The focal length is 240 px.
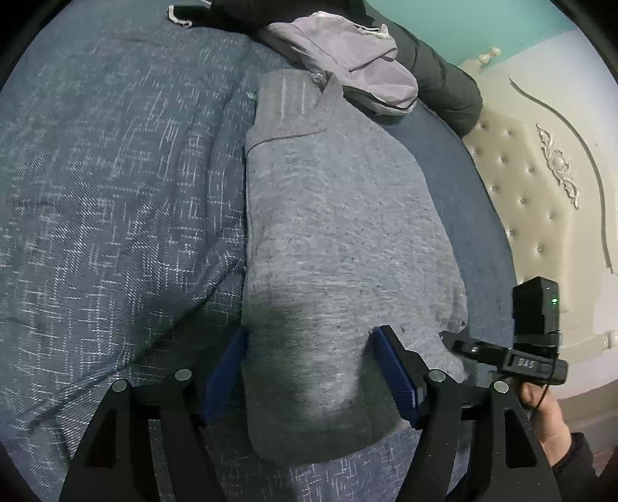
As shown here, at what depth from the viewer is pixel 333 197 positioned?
143 millimetres

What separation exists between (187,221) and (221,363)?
0.084 meters

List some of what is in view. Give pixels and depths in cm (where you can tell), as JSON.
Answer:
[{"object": "blue bed cover", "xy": [116, 174], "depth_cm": 9.9}, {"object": "grey knitted sweater", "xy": [340, 216], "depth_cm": 14.2}, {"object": "cream tufted headboard", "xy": [541, 185]}, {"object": "dark jacket", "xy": [444, 77]}, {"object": "lilac garment", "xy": [355, 58]}]

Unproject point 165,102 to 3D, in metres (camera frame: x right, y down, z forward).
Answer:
(-0.110, -0.123, 0.126)

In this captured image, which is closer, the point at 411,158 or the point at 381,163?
the point at 381,163

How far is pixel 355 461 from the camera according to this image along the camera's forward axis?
13.2 centimetres

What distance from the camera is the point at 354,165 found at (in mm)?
178

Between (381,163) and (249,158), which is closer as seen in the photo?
(249,158)

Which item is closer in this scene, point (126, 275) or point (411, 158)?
point (126, 275)

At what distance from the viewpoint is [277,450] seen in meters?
0.087

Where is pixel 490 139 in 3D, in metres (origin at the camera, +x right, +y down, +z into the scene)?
(0.779, -0.528, 0.692)

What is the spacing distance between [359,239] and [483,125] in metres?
1.105

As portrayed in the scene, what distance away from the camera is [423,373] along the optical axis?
2.95 inches

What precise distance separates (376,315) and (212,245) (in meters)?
0.103

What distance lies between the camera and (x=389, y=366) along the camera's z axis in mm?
92

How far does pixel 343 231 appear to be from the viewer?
13.9 cm

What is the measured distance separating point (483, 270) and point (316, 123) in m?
0.467

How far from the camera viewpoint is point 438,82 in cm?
57.8
